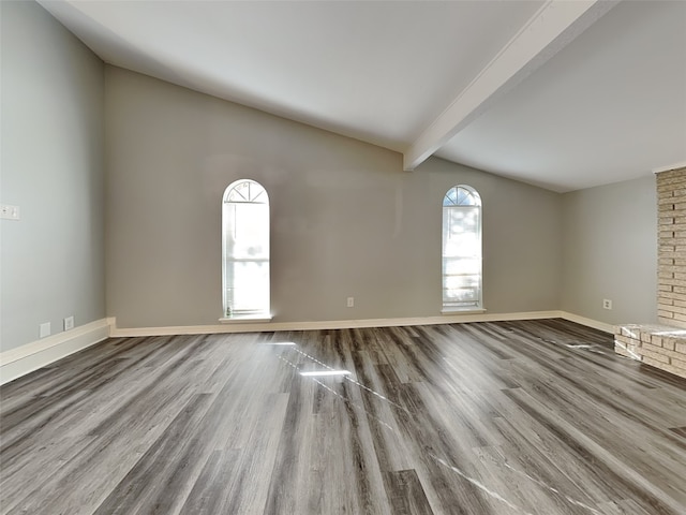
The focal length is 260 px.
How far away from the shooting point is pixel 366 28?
1831 millimetres

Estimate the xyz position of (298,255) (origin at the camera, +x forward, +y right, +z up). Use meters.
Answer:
(3.62, -0.62, 0.02)

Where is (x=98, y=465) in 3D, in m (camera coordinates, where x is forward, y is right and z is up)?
(1.37, -1.29, -1.09)

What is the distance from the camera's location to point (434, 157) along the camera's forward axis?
12.9ft

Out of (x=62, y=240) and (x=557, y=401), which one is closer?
(x=557, y=401)

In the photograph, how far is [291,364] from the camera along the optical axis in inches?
102

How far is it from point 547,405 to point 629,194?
3239mm

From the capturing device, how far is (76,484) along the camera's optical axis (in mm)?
1251

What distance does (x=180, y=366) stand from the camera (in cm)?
253

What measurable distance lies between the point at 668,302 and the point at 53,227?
21.9 ft

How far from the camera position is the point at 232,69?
2.70 m

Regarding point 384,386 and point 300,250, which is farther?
point 300,250

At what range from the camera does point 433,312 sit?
3.90 metres

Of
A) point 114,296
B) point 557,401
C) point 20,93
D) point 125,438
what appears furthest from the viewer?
point 114,296

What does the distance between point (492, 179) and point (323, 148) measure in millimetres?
2668

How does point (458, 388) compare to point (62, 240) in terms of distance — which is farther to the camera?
point (62, 240)

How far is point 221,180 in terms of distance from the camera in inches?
137

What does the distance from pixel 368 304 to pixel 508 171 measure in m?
2.84

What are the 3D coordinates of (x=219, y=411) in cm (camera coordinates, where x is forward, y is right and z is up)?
(183, -87, -109)

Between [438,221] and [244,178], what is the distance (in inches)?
113

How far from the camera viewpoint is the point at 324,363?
260cm

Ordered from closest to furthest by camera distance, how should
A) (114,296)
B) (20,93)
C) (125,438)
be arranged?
(125,438) → (20,93) → (114,296)

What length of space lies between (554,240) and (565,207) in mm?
549
